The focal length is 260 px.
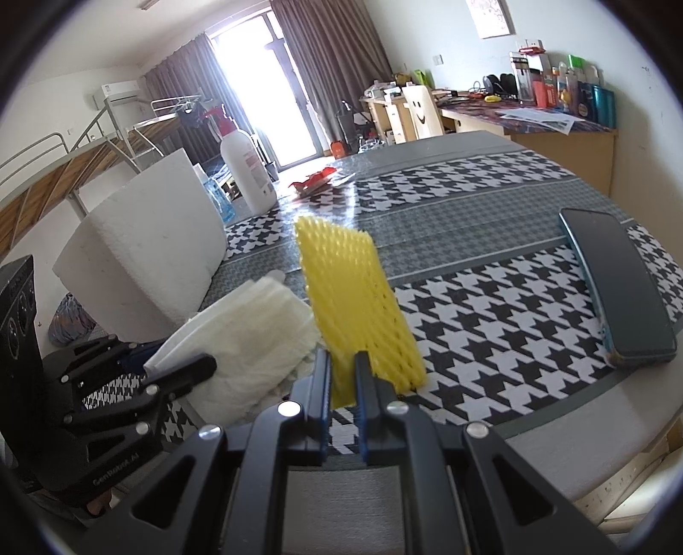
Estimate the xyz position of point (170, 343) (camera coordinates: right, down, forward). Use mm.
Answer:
(-113, 34, 143)

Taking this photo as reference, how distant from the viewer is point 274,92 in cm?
284.3

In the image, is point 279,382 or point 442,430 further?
point 279,382

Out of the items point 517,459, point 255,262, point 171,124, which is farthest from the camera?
point 171,124

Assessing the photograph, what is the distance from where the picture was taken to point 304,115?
311.2 centimetres

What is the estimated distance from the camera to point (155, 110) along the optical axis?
1595mm

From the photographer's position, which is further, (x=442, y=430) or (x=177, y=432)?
(x=177, y=432)

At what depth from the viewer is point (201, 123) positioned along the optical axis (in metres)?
2.260

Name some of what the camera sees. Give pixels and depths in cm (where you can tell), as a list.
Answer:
- yellow foam net sleeve (354, 299)
- dark phone (615, 290)
- tissue (252, 342): 16.3 cm

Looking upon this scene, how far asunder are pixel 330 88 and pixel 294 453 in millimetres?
3877

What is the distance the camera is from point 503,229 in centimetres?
20.0

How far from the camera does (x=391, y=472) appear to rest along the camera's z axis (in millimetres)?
105

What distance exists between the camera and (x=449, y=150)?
37.7cm

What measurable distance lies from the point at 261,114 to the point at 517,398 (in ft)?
13.560

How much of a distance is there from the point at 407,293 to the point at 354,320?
0.071 meters

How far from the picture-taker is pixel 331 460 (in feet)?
0.390

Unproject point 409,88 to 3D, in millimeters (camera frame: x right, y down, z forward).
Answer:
(298, -899, 878)

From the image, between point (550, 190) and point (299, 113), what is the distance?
12.657 feet
